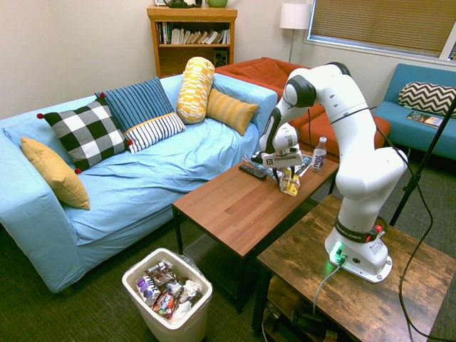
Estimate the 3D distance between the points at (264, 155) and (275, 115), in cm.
33.5
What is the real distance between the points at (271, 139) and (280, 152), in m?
0.19
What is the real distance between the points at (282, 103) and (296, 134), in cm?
20.4
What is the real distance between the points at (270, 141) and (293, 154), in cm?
23.1
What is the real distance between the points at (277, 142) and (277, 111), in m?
0.16
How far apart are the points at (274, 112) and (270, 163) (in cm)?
36.9
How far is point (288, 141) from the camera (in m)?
1.24
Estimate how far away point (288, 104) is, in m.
1.06
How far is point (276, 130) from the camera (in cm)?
114.2
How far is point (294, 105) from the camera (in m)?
1.04
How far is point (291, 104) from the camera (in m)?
1.05
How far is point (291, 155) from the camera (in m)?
1.38
